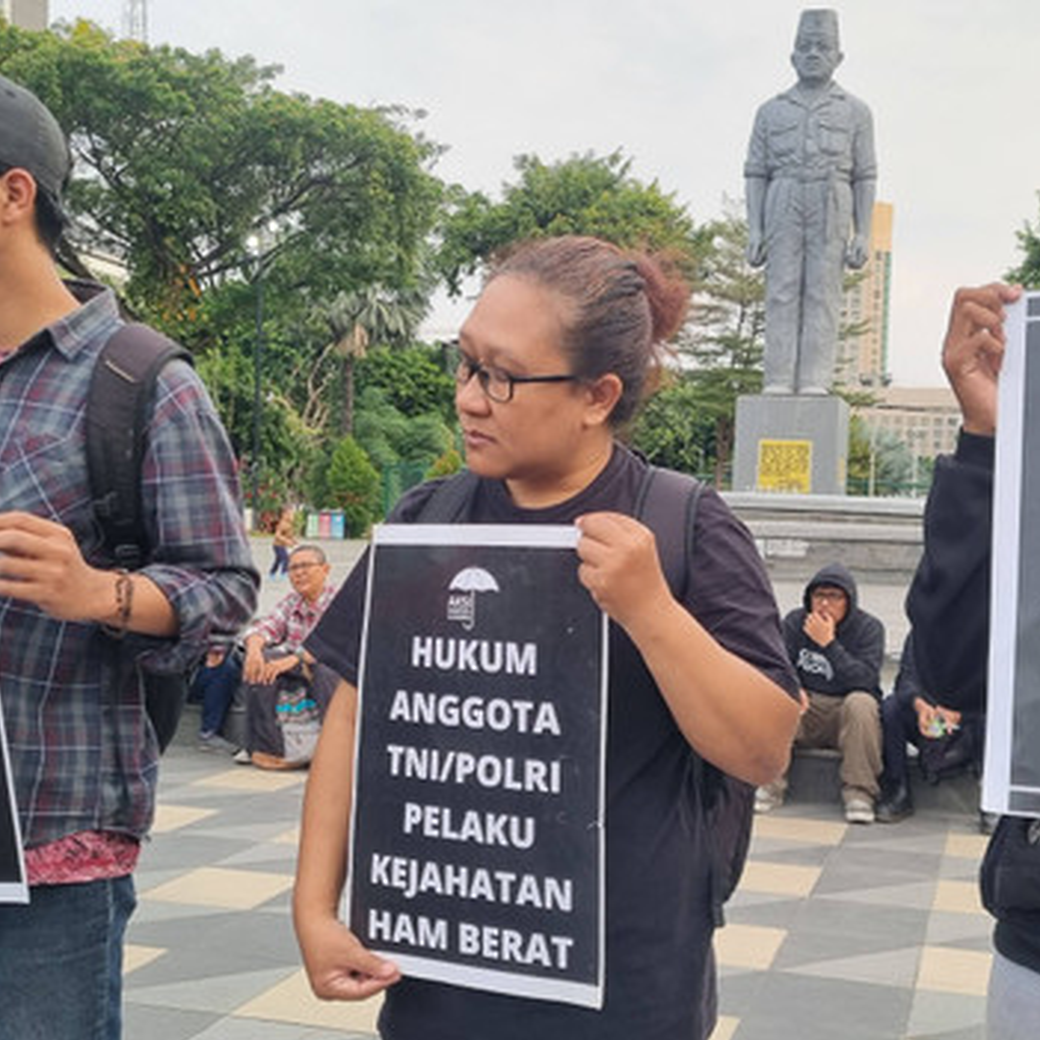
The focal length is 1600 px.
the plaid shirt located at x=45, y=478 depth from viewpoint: 1.45 m
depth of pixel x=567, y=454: 1.31 m
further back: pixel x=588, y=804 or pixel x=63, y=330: pixel x=63, y=330
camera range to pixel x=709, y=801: 1.31 m
